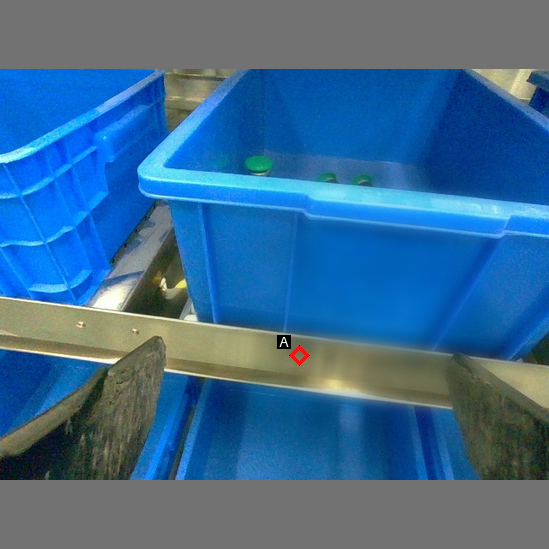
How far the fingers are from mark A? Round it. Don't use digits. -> Twenty centimetres.
